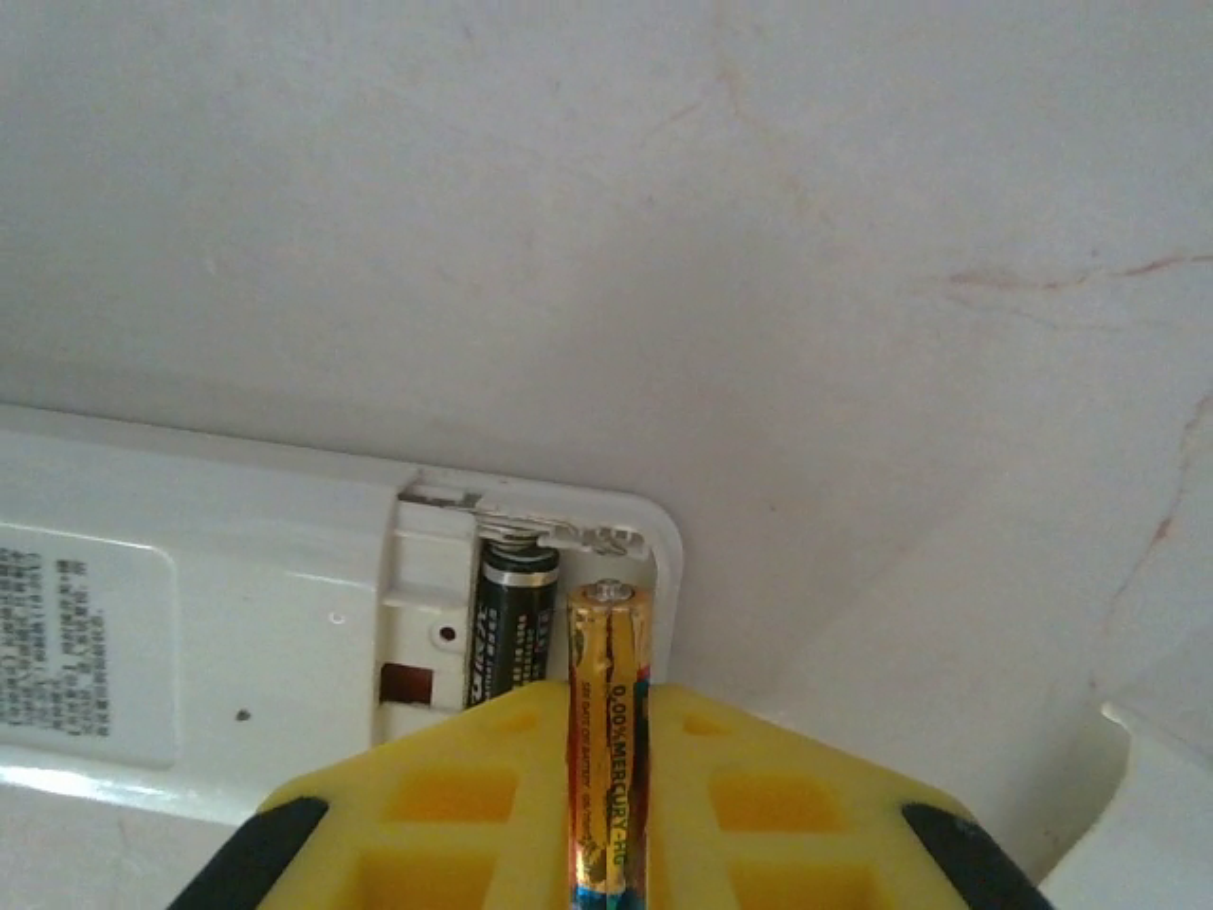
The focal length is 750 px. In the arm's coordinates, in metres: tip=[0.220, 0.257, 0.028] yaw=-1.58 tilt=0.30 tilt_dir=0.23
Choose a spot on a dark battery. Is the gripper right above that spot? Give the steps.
Dark battery: at (516, 588)
Where the gripper would land: (613, 721)
Error right in the picture ≈ -0.012 m
Error up in the picture ≈ 0.017 m
Picture right, in the arm's axes = (cos(yaw), sin(yaw)) = (cos(-1.58), sin(-1.58)) = (-0.009, -1.000)
Picture up, in the arm's axes = (-sin(yaw), cos(yaw)) = (1.000, -0.009)
Move = error right × picture right + error up × picture up = -0.012 × (-0.009, -1.000) + 0.017 × (1.000, -0.009) = (0.017, 0.012) m
New position = tip + move = (0.220, 0.257) + (0.017, 0.012) = (0.237, 0.269) m
Length of the move = √(0.017² + 0.012²) = 0.021 m
Lined up (within 0.02 m)? 0.021 ≥ 0.02, so no
